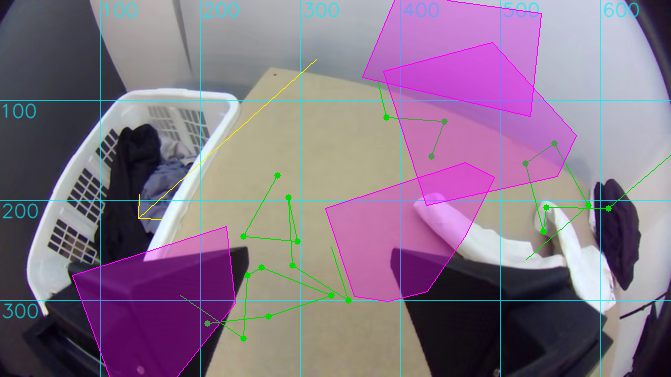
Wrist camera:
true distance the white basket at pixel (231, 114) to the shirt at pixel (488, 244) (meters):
0.460
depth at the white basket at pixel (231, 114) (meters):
0.376
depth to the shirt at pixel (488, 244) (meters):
0.287
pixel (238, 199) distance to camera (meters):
0.312
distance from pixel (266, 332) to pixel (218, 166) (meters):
0.240
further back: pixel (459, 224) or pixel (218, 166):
pixel (218, 166)
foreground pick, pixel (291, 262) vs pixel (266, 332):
pixel (266, 332)
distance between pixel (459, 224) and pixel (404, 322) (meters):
0.138
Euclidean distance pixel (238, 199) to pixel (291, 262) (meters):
0.112
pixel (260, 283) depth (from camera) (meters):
0.259
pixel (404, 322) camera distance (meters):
0.241
